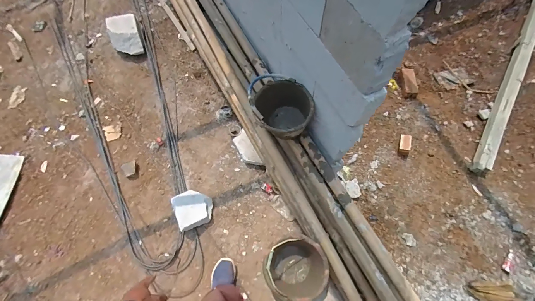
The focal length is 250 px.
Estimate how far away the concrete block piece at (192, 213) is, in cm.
140.3
